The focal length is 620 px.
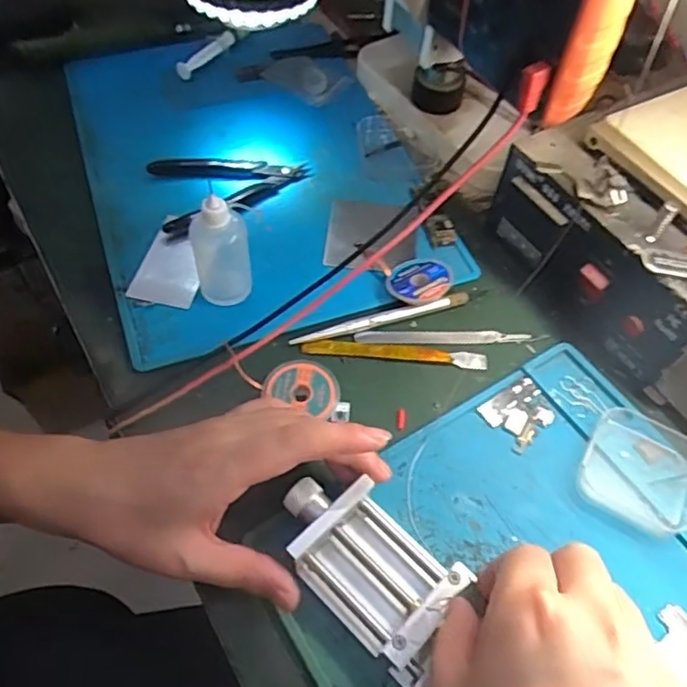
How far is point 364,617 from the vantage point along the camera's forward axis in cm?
30.6

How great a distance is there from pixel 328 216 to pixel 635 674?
0.35m

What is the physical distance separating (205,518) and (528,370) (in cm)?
22.6

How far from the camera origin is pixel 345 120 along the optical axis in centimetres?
53.6

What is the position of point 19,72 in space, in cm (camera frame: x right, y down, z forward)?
(-29.2, -24.4, 56.0)

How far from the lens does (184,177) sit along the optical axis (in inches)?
19.32

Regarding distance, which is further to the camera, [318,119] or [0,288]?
[0,288]

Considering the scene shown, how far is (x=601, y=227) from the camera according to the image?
0.37 meters

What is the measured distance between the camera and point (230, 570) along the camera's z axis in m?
0.30

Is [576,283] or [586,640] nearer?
[586,640]

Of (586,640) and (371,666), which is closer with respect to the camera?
(586,640)

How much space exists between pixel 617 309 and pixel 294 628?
0.864 feet

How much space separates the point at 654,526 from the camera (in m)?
0.35

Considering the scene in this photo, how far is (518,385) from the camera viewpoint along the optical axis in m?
0.40

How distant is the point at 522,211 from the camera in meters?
0.42

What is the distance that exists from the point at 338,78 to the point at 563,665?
1.657 feet

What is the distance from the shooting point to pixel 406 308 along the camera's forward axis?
424 millimetres

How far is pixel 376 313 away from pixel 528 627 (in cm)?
24.7

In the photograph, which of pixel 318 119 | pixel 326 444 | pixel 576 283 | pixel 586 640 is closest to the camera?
pixel 586 640

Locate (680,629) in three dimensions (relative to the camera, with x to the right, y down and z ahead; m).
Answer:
(0.173, 0.147, 0.319)

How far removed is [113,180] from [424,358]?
28.7 centimetres

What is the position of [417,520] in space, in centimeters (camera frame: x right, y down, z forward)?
(4.2, 10.0, 34.9)

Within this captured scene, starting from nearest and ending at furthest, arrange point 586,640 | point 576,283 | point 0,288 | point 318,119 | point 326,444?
point 586,640, point 326,444, point 576,283, point 318,119, point 0,288
